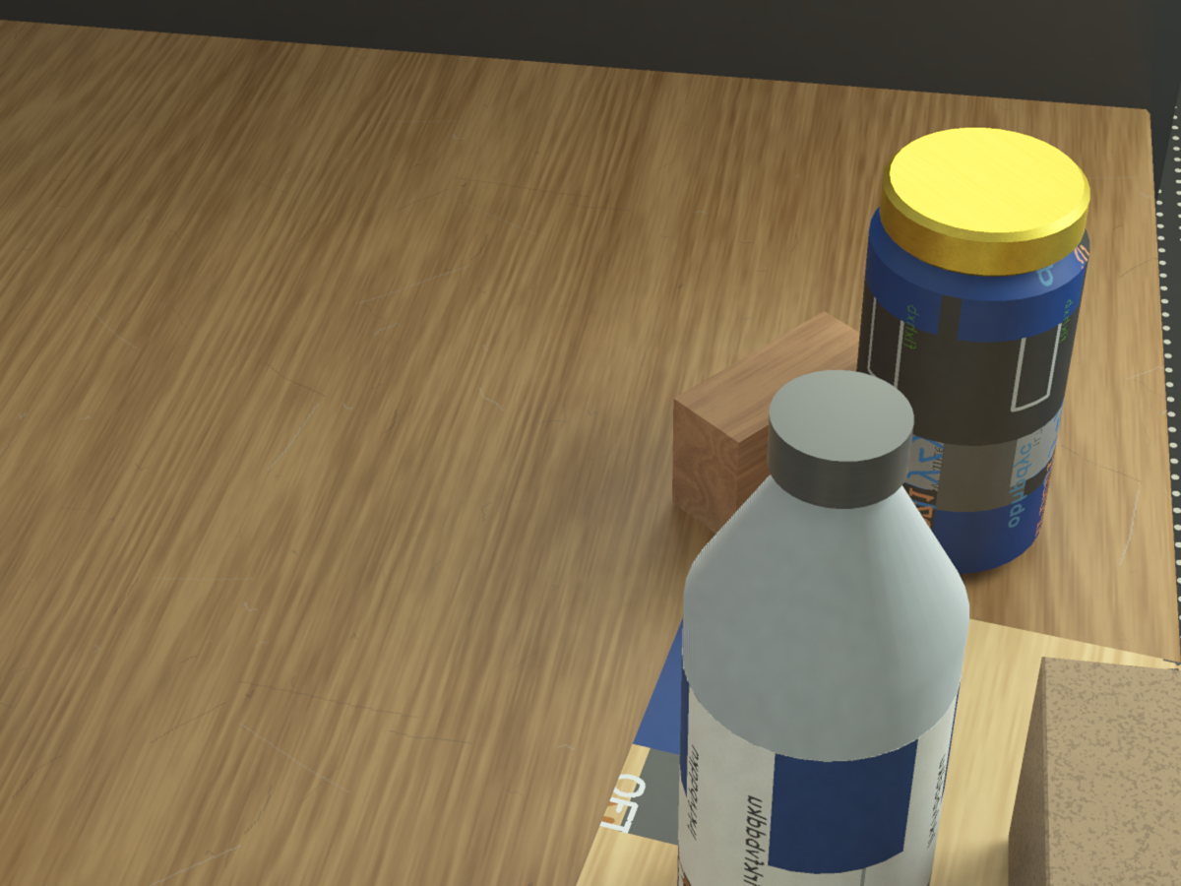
checking depth order, the bottle at [821, 659] or the jar at [977, 327] nearer the camera?

the bottle

Is the surface at [954, 788] located more distant from the camera compared to the surface at [843, 132]?

no

Distance of the surface at [1008, 438] from the lens?

59.5 cm

Is the surface at [1007, 766] nearer to the point the photo was taken from than the surface at [790, 873]?

no

